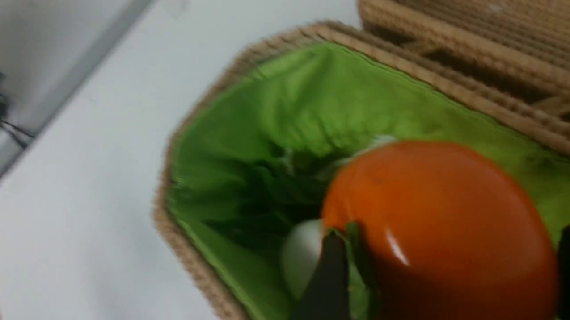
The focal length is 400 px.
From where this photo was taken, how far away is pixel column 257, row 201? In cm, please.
I'd say 29.7 cm.

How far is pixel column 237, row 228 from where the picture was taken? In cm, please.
Estimated at 28.2 cm.

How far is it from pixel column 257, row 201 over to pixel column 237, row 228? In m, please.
That's roughly 0.026 m.

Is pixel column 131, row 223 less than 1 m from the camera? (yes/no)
Yes.

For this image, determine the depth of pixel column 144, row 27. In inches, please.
Somewhere near 22.9 in.

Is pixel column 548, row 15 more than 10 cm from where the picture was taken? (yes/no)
Yes.

